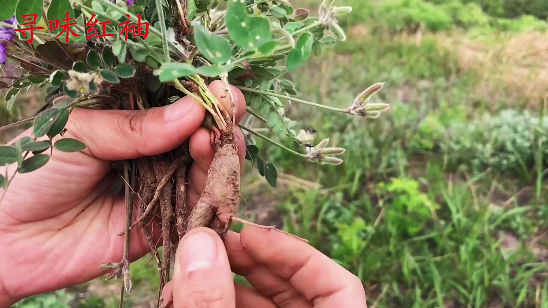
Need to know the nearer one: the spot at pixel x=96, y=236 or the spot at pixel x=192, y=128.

The spot at pixel x=192, y=128.

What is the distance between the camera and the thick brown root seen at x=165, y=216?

214 mm.

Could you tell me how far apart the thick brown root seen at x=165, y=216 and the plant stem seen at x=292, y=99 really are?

69 mm.

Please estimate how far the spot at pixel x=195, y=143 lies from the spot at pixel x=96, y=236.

80 mm.

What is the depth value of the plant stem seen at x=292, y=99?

200 mm.

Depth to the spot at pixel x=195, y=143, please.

199 mm.

